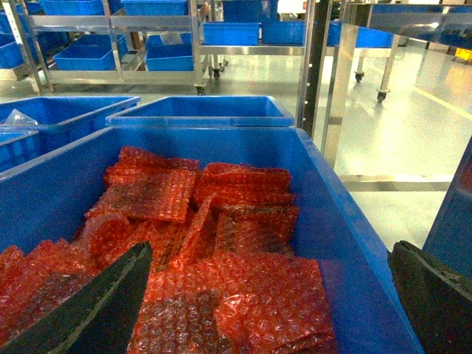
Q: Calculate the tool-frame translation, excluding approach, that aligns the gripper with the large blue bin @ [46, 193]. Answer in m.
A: left by 0.242 metres / down by 0.115 metres
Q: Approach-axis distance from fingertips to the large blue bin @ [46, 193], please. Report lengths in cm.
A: about 21.5 centimetres
